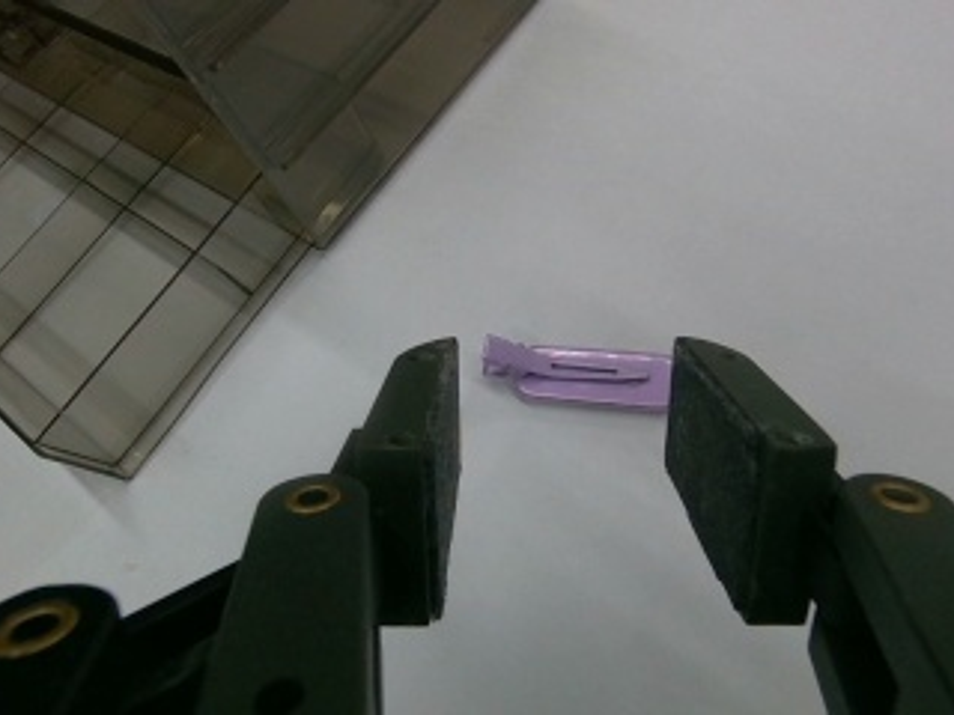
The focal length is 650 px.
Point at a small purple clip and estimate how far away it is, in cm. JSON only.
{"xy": [606, 379], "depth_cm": 17.1}
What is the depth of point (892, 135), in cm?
18.7
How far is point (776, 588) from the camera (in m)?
0.075
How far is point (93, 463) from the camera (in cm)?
18.3
